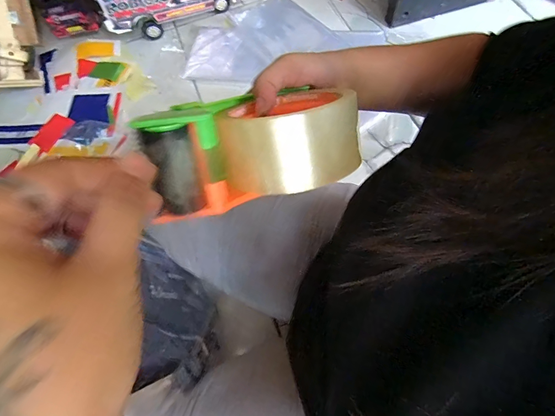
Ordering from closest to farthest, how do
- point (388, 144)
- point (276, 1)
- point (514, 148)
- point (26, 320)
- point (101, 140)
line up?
point (26, 320)
point (514, 148)
point (388, 144)
point (101, 140)
point (276, 1)

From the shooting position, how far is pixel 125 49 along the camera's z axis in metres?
0.813

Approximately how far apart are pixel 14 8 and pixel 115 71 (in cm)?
22.4

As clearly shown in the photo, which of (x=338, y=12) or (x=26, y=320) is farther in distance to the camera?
(x=338, y=12)

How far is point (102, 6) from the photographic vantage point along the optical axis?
2.274 ft

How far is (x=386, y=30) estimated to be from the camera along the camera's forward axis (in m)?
0.749

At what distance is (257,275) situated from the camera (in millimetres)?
458

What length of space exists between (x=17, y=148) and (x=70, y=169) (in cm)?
78.1

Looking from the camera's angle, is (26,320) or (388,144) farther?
(388,144)

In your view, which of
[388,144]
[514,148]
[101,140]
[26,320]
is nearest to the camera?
[26,320]

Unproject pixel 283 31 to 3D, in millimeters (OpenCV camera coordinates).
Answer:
(16, -427, 766)

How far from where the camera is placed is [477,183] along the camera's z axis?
0.313 meters

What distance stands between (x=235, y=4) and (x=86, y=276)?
912mm

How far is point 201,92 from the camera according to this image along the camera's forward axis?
2.517 ft

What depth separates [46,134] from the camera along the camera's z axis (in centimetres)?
74.9

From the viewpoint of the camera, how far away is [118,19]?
0.727m

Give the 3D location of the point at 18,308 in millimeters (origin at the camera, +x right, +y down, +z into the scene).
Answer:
(-69, 26, 97)

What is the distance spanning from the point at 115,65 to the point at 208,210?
2.639 ft

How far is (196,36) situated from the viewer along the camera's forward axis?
790 mm

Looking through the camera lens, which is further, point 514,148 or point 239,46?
point 239,46

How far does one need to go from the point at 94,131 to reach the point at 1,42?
262mm

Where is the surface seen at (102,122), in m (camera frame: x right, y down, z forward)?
(-0.378, -0.191, 0.736)

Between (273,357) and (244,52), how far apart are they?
0.634 metres
